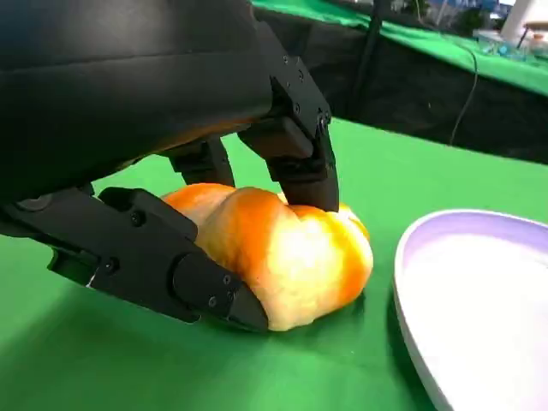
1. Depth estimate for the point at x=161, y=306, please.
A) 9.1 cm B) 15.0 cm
A) 9.1 cm
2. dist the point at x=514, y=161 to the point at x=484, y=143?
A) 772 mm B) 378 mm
B) 378 mm
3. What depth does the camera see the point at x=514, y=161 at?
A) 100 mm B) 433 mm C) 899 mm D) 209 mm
B) 433 mm
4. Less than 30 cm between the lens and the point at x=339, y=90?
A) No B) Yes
A) No
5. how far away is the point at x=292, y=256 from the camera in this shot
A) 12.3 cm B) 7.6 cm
A) 12.3 cm
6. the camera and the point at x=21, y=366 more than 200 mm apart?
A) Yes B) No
B) No
